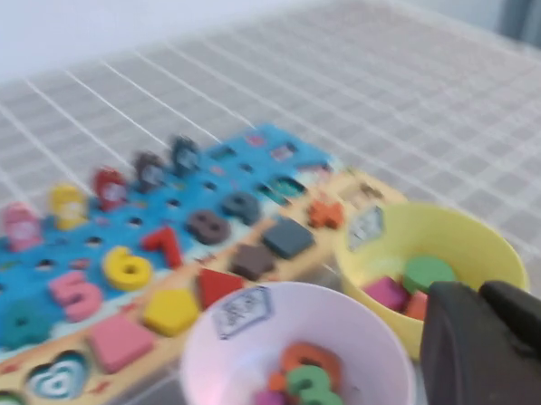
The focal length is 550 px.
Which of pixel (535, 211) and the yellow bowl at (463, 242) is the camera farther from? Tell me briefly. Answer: It would be pixel (535, 211).
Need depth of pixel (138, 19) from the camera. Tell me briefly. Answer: Its depth is about 0.774 m.
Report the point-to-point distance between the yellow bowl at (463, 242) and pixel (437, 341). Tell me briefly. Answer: It's about 0.312 m.
